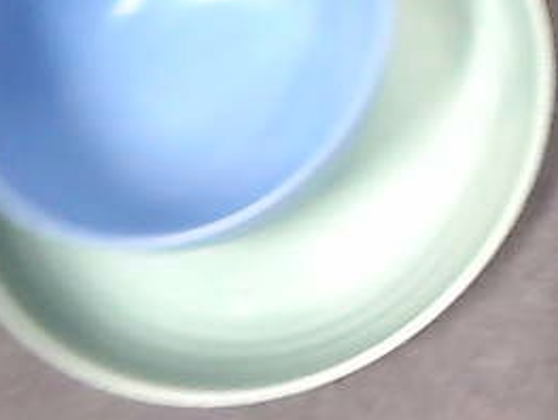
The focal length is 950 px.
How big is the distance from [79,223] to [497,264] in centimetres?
12.9

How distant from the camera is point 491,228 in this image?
284mm

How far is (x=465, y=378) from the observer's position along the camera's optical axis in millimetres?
291

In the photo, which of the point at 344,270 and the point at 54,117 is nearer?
the point at 344,270

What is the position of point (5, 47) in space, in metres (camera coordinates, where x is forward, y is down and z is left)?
(0.326, -0.053, 0.089)

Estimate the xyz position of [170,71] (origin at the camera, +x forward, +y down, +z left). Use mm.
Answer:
(351, -50, 39)

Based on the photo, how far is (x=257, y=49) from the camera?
13.63 inches

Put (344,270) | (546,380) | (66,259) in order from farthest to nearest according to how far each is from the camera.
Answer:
(66,259) → (344,270) → (546,380)

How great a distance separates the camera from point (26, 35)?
332 mm

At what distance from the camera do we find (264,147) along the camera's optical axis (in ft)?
1.09

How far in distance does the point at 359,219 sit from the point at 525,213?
0.05m

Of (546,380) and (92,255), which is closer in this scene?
(546,380)

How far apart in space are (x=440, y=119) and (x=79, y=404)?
152 mm

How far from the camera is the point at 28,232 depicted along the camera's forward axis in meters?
0.34

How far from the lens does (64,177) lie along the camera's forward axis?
0.32m

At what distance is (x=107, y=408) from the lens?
0.32m

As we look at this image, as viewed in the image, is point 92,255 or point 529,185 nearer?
point 529,185

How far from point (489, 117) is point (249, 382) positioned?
117 mm

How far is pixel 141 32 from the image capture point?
14.04 inches

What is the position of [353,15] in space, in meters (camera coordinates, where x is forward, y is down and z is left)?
(0.312, -0.063, -0.024)

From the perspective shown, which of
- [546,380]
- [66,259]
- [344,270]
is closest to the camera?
[546,380]

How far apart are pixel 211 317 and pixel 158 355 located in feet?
0.07

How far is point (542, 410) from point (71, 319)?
153 millimetres
